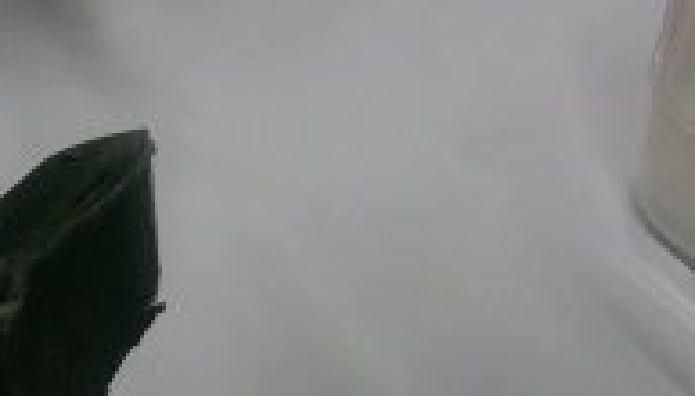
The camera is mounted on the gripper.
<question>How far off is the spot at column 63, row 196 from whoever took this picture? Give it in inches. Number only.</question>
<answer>3.1</answer>
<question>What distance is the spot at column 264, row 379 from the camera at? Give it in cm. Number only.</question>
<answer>20.8</answer>
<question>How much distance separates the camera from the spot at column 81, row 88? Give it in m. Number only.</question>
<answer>0.282</answer>
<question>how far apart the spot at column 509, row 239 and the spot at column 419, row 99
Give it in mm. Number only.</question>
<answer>66</answer>
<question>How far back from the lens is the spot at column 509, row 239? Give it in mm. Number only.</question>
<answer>233</answer>
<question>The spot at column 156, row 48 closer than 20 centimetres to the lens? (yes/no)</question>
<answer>No.</answer>
